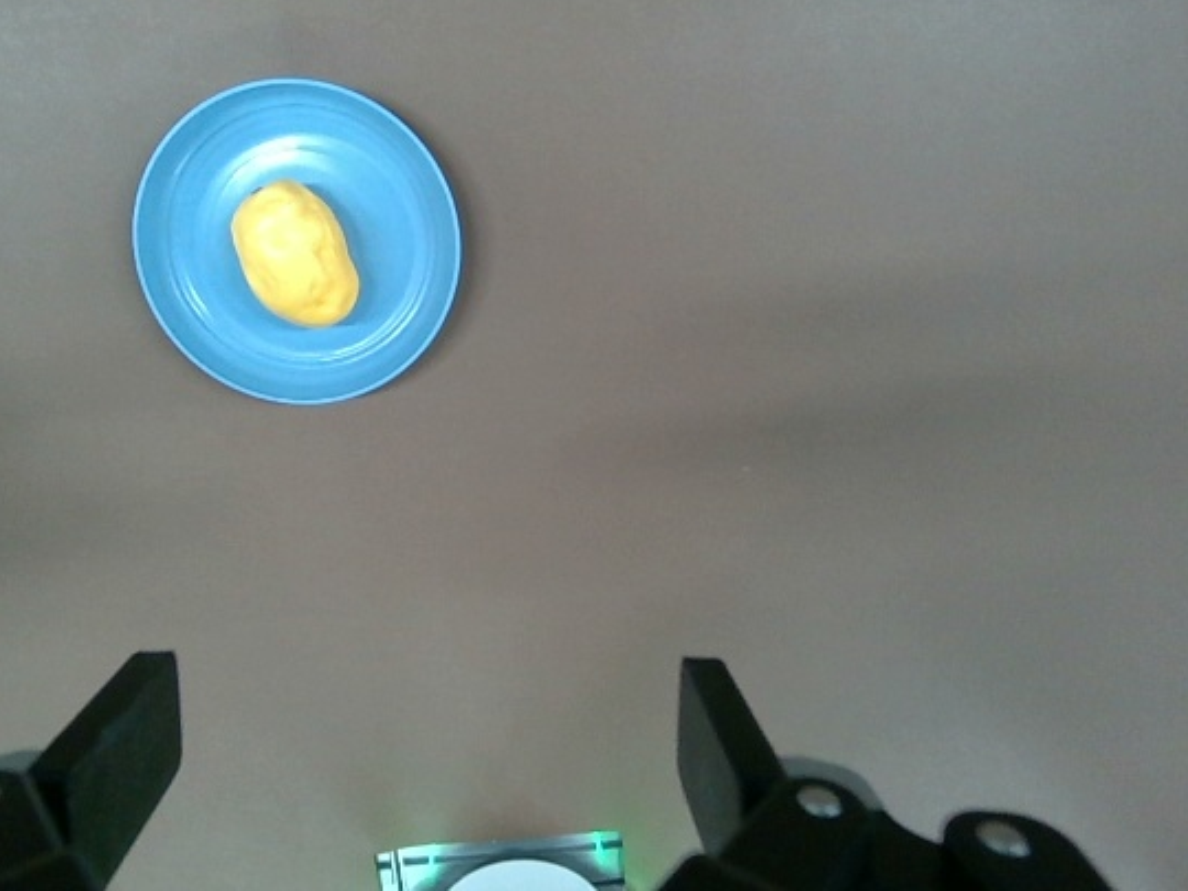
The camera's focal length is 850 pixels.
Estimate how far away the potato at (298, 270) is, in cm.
50.8
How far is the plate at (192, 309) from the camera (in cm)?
52.3
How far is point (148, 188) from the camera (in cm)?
51.1
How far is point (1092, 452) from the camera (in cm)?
59.5
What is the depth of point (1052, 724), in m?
0.655
